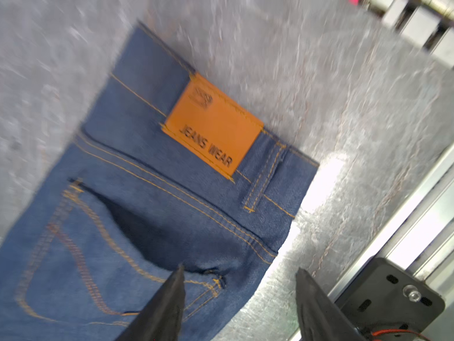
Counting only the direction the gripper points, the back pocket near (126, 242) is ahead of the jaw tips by 8.5 centimetres.
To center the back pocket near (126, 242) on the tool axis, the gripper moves 11.1 centimetres left and 6.3 centimetres down.
